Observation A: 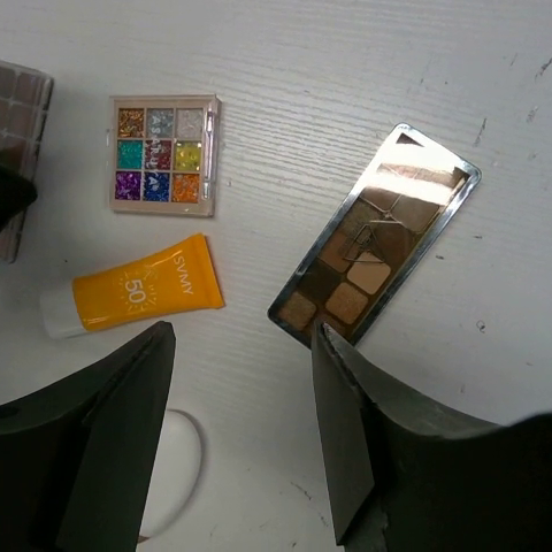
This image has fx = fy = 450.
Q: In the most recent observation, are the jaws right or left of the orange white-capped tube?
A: right
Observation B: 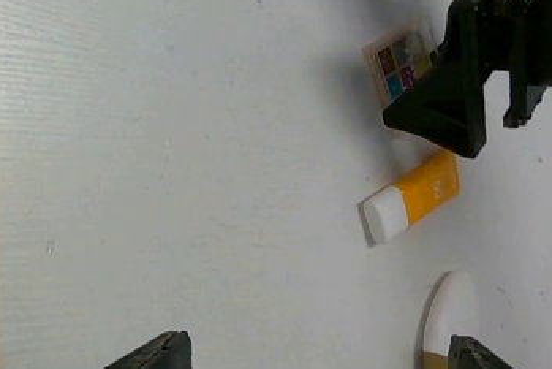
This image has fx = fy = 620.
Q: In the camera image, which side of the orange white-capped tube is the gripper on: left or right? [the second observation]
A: left
